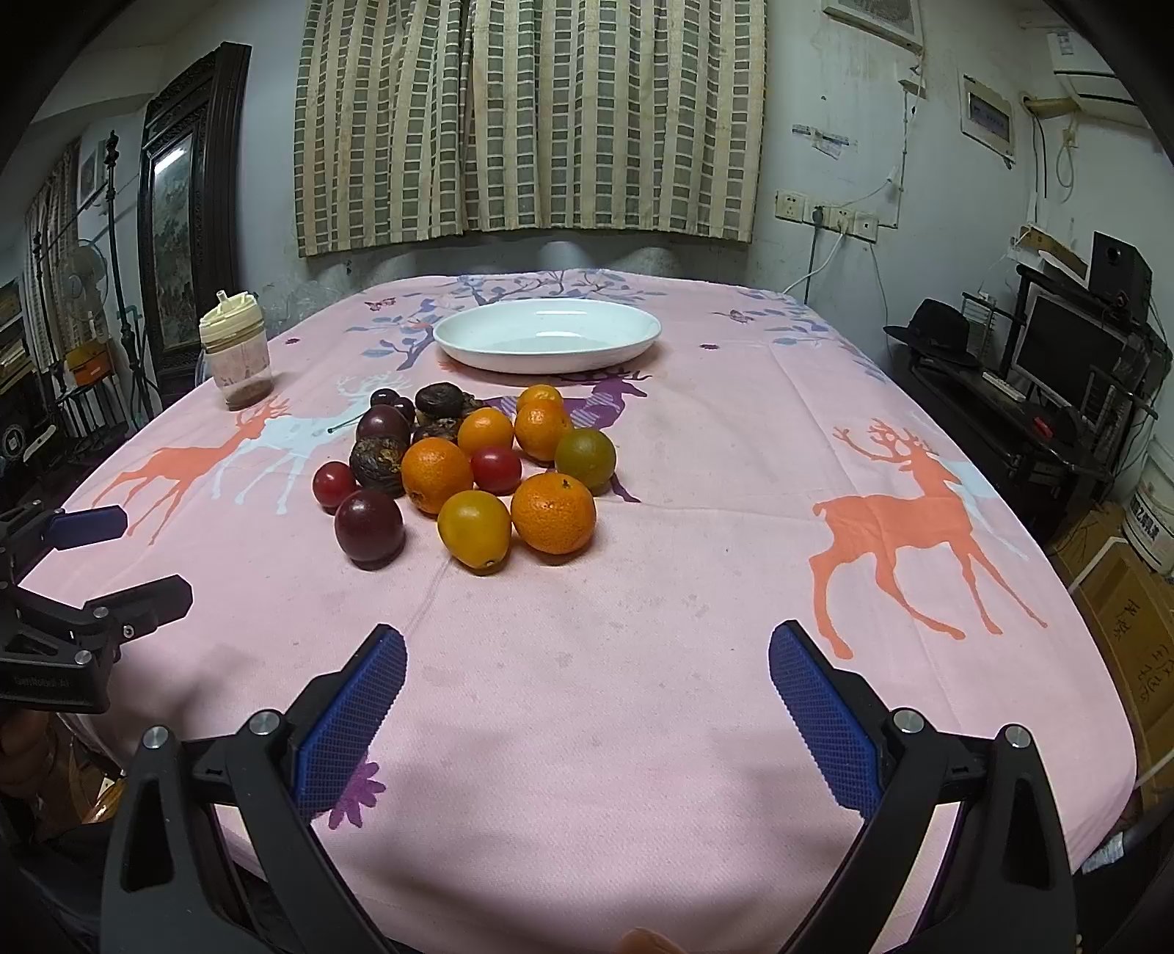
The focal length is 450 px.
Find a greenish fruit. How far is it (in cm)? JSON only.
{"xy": [585, 459], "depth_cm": 26.5}
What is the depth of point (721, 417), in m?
0.364
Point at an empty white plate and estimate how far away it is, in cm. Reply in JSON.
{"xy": [547, 336], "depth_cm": 52.7}
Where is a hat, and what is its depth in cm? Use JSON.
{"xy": [936, 331], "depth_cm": 92.9}
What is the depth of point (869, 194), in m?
0.936
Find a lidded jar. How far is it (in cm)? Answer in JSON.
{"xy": [235, 351], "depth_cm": 36.1}
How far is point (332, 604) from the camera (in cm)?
19.9
